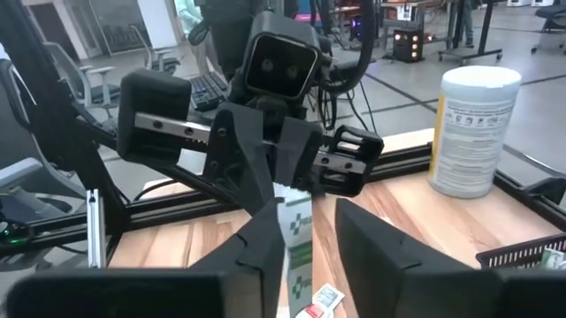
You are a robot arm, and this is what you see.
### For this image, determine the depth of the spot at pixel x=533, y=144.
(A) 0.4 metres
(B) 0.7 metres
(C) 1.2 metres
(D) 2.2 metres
D

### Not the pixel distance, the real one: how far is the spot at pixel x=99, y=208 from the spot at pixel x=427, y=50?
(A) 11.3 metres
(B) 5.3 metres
B

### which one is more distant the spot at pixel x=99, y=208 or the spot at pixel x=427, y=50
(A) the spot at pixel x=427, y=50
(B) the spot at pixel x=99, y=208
A

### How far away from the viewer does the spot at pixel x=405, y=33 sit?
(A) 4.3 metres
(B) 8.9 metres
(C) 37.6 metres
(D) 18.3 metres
A

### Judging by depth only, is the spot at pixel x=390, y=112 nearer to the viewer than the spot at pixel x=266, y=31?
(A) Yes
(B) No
B

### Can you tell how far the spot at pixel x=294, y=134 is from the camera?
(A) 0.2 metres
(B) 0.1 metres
A

